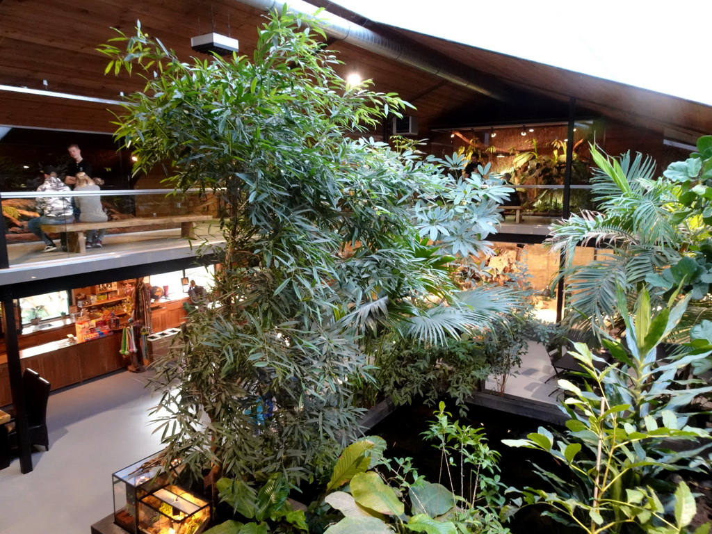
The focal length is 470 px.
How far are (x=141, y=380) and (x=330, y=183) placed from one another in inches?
238

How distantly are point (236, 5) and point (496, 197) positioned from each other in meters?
3.22

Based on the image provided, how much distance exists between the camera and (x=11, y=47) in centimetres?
450

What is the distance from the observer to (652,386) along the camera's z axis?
2240 mm

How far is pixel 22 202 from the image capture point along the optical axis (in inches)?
181

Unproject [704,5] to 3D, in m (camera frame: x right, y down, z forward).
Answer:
(1.63, -1.22, 2.21)

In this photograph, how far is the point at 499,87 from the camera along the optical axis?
8992 mm

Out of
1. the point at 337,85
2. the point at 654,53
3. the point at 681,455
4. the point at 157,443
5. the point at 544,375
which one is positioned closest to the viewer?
the point at 681,455

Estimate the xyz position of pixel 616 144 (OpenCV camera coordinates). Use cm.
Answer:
(446, -210, 810)

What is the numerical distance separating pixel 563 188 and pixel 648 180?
5.07m

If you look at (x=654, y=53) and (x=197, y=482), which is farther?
(x=197, y=482)

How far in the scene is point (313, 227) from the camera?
254cm

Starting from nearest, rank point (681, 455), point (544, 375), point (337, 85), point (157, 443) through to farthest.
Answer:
1. point (681, 455)
2. point (337, 85)
3. point (157, 443)
4. point (544, 375)

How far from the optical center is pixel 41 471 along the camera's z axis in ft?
15.9

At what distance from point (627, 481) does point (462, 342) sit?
2663 mm

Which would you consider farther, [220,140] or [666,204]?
[666,204]

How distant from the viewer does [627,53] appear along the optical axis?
2748mm

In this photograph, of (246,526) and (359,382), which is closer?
(246,526)

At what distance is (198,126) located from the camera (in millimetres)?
2396

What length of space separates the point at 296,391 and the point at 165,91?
1.75 m

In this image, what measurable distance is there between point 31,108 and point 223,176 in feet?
13.6

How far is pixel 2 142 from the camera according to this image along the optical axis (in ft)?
15.7

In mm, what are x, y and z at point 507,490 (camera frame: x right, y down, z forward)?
(720, 1059, 2242)
